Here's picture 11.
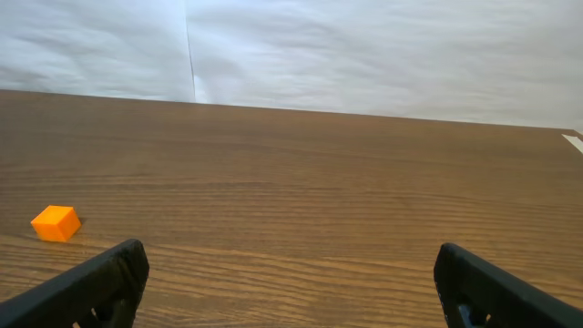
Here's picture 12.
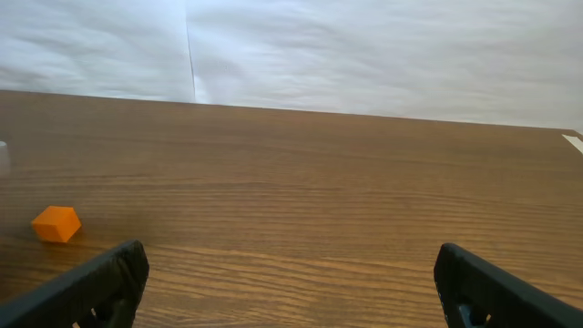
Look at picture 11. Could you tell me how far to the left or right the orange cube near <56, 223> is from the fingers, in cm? left by 24.1
